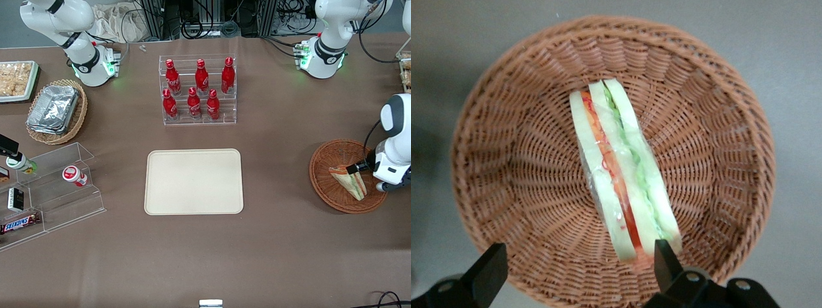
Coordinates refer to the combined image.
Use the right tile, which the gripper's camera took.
distance camera the basket @ x=505, y=162
Reply in plain English.

The z-distance from the camera to the basket @ x=505, y=162 is 27 centimeters.

Which is at less depth: the spot at x=670, y=112 or the spot at x=672, y=282? Reply in plain English.

Looking at the spot at x=670, y=112 and the spot at x=672, y=282, the camera sits closer to the spot at x=672, y=282.

What is the depth value of the spot at x=457, y=108? Reply in plain English.

From the lens, the spot at x=457, y=108 is about 27 centimeters away.

Of the spot at x=711, y=147 and the spot at x=740, y=102, which one is farther from the camera? Reply in plain English.

Checking the spot at x=740, y=102 against the spot at x=711, y=147, the farther from the camera turns out to be the spot at x=711, y=147.

The spot at x=740, y=102 to the basket @ x=505, y=162, how far? Reply in plain English.

The distance from the spot at x=740, y=102 to the basket @ x=505, y=162 is 23 centimeters.

How distant is the spot at x=635, y=84 from the spot at x=670, y=112? Reply in plain English.

The distance from the spot at x=670, y=112 to the spot at x=635, y=84 is 4 centimeters.

